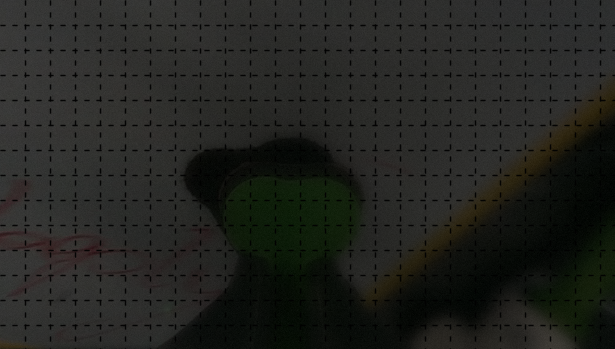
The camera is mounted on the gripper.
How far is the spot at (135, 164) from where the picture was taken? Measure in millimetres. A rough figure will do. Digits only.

147

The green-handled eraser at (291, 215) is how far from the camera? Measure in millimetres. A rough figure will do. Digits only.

124

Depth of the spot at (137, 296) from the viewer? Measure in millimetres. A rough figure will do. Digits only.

186

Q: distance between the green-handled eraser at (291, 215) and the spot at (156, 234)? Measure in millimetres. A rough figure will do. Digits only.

62

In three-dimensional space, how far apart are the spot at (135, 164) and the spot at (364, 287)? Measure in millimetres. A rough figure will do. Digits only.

93

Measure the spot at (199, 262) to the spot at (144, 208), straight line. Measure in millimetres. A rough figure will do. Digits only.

29

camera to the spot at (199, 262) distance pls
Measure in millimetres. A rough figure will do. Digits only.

176

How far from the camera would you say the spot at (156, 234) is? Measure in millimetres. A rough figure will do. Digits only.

166

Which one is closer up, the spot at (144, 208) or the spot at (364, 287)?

spot at (144, 208)

